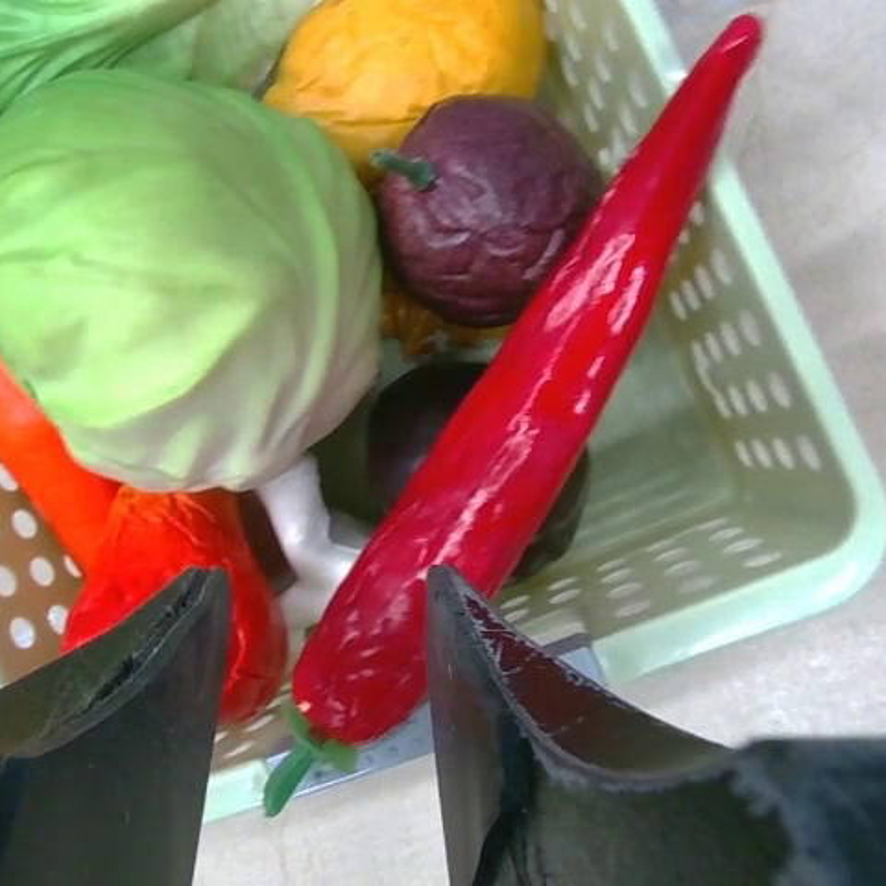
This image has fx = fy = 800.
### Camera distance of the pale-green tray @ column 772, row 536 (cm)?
18.3 centimeters

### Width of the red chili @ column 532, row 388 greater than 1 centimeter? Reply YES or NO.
YES

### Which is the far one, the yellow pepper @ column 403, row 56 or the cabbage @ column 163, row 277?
the yellow pepper

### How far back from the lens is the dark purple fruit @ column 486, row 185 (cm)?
17.5 centimeters

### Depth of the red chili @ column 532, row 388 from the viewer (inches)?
6.3 inches

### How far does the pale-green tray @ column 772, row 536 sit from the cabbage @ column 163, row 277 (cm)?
14.6 centimeters

